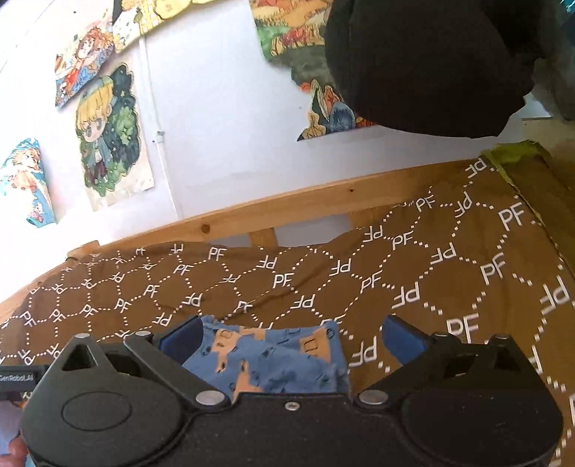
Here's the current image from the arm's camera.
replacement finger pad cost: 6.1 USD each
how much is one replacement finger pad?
6.1 USD
The surface at (470, 179) or the surface at (102, 93): which one is farther away from the camera?
surface at (102, 93)
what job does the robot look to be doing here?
looks like picking up or handling a blue patterned cloth
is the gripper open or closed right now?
open, fingers apart
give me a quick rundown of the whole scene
A black two-fingered gripper with blue inner pads is over a brown cloth with rows of small white figures. A crumpled dark blue cloth with orange-brown figures lies in front of it. Behind are a wooden rail and a white wall with colorful cartoon pictures, and a large dark object hangs into the top right.
Could you check if the surface at (301, 164) is closer to the camera than 40 centimeters? Write 1 for yes and 0 for no.
0
Is the spot at (267, 360) nearer the camera than the surface at (126, 196), or is it the reverse?
spot at (267, 360)
Is the surface at (494, 153) farther from the camera than the surface at (170, 86), or is it the other way around?
surface at (170, 86)
